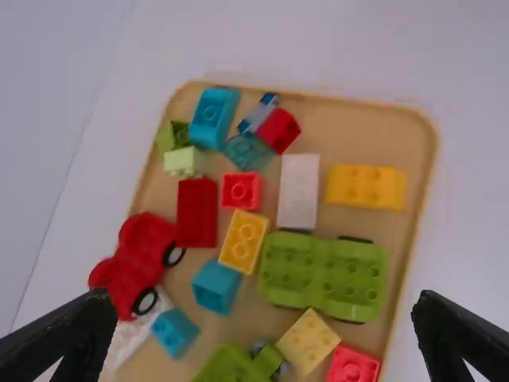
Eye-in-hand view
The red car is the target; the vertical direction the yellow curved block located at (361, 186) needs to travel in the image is down.
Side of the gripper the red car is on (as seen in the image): left
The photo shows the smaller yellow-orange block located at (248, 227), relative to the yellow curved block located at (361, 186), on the left.
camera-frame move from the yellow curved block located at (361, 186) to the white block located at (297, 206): 4.8 cm to the left, 1.6 cm down and 1.9 cm forward
